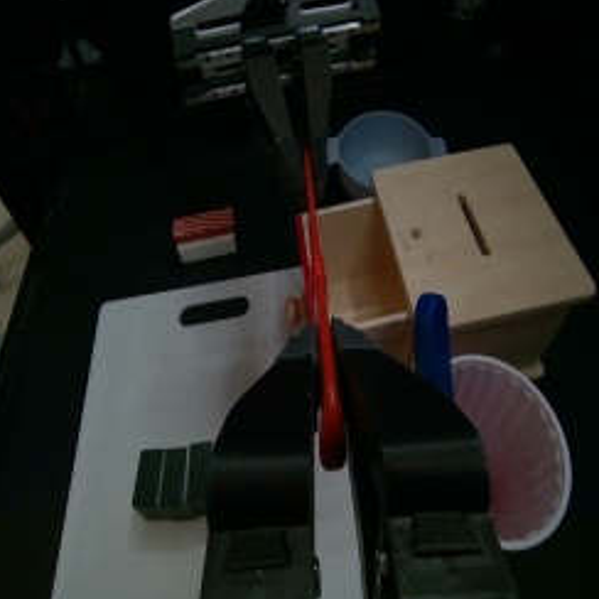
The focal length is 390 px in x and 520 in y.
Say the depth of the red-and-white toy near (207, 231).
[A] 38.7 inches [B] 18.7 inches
B
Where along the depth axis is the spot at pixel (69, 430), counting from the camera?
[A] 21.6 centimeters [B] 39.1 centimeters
B
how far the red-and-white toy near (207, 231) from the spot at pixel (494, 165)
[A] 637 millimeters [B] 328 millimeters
B
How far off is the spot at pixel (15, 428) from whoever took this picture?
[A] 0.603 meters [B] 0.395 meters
B
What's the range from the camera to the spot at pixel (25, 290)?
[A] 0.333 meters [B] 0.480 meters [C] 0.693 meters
B
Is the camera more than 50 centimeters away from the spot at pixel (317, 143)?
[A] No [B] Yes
A
